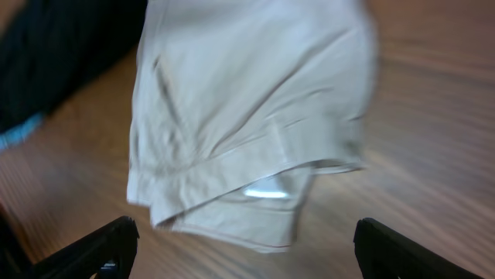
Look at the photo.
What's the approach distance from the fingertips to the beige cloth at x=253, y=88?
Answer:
About 18.1 cm
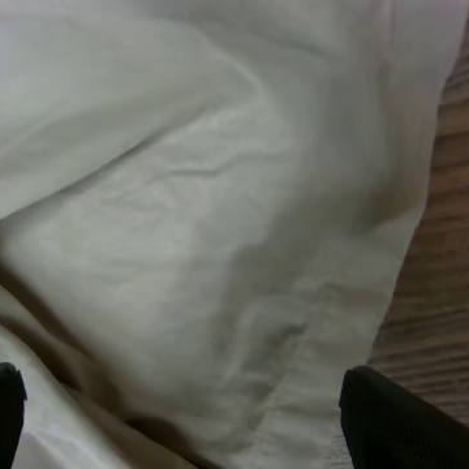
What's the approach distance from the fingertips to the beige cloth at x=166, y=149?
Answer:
About 9.6 cm
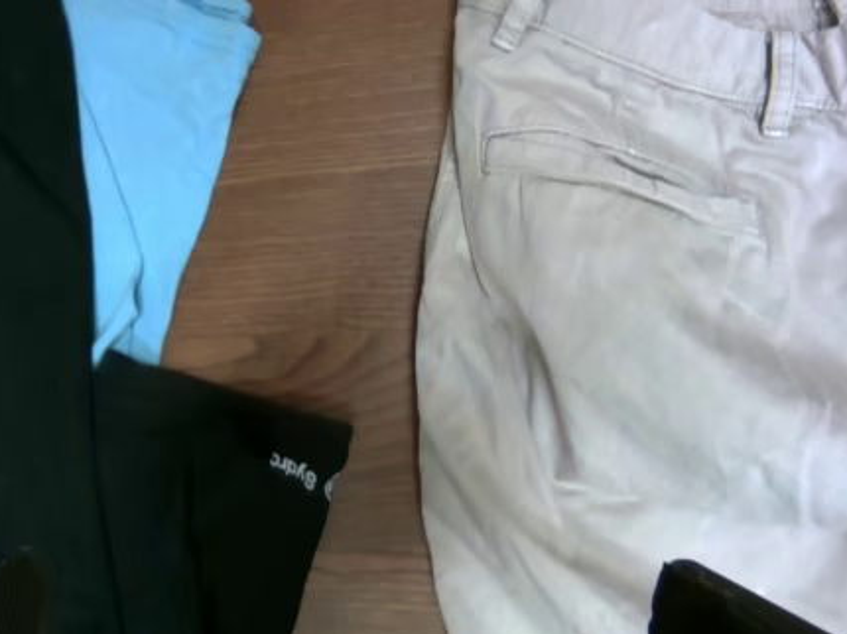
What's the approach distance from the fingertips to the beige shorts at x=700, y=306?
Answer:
About 21.0 cm
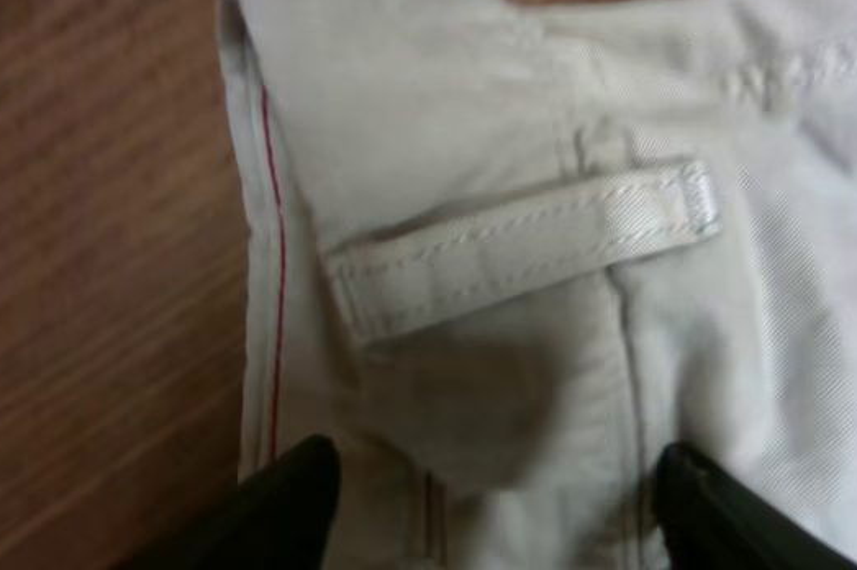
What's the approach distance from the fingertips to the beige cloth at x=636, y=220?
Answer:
About 1.3 cm
